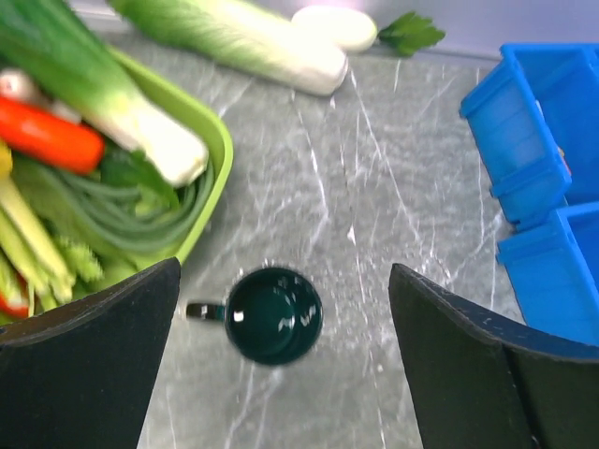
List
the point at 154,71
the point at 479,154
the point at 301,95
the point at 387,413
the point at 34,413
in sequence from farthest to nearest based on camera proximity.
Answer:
1. the point at 479,154
2. the point at 301,95
3. the point at 154,71
4. the point at 387,413
5. the point at 34,413

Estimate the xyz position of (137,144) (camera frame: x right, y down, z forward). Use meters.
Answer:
(-0.157, -0.080, 0.355)

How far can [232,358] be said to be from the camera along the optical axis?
38.9 cm

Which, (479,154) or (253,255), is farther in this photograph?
(479,154)

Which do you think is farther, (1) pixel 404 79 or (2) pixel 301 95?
(1) pixel 404 79

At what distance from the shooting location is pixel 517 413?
0.209 feet

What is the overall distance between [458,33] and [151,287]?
0.659 m

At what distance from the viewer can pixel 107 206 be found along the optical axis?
37.8 cm

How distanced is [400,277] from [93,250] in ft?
1.035

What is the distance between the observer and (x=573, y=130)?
21.72 inches

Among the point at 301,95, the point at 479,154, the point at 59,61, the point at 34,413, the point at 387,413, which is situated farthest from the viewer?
the point at 479,154

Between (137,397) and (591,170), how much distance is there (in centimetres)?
65.6

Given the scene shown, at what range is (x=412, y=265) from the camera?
18.68 inches

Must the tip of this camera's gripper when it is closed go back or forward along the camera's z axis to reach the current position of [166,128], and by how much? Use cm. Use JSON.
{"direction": "forward", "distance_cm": 20.9}

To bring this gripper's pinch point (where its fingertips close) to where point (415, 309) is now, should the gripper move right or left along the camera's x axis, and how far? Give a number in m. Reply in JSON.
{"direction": "right", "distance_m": 0.043}

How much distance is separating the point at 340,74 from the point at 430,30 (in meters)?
0.171

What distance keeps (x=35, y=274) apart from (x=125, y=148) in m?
0.142

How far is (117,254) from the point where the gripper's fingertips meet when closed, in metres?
0.258

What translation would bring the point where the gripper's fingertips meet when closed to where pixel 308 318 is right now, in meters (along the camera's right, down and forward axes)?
(0.016, 0.073, 0.213)

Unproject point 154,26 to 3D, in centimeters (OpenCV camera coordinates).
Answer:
(-17.5, -24.4, 44.3)

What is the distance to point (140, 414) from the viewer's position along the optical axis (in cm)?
11.5

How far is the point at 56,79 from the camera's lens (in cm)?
32.1

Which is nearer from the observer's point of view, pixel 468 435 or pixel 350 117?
pixel 468 435

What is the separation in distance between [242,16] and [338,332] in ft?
1.282

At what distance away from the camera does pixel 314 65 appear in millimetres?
460

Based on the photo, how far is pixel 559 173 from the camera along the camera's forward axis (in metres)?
0.438

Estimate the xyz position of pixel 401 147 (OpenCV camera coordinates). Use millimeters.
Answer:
(150, -115, 528)
